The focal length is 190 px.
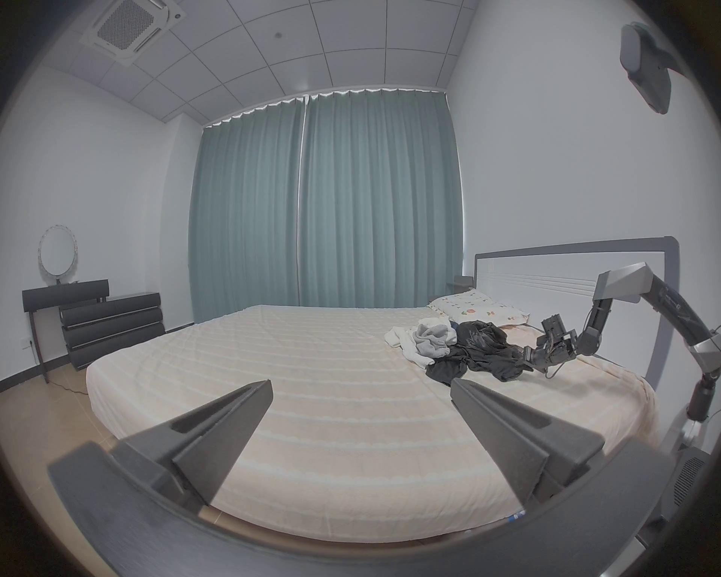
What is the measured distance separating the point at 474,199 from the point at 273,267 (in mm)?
2100

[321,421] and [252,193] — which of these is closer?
[321,421]

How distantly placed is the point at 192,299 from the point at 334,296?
2.002m

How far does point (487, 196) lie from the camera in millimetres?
1290

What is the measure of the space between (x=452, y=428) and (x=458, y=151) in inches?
92.93

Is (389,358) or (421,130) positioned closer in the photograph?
(389,358)

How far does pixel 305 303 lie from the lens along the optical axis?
6.604ft

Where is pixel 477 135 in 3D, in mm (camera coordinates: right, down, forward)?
(1015, -1317, 1243)

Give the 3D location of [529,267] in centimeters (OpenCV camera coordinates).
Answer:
(94.3, -11.3, 86.9)

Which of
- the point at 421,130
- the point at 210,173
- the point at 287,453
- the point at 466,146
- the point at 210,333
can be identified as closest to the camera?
the point at 287,453

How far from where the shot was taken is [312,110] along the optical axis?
1.761 m

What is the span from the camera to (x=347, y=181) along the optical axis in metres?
1.842

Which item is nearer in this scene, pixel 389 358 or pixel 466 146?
pixel 389 358

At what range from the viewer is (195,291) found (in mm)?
2107

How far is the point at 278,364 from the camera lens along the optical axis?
0.636m

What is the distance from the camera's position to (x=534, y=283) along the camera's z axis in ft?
2.718

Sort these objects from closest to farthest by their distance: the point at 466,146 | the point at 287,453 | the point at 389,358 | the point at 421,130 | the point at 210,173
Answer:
the point at 287,453 < the point at 389,358 < the point at 466,146 < the point at 421,130 < the point at 210,173

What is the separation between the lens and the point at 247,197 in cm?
192.9

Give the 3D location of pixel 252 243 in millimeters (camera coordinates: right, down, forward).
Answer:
(-1195, -500, 1983)

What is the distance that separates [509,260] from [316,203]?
1776 mm

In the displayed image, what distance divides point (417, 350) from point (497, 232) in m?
1.143

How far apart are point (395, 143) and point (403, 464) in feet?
7.858

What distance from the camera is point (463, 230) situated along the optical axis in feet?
5.923
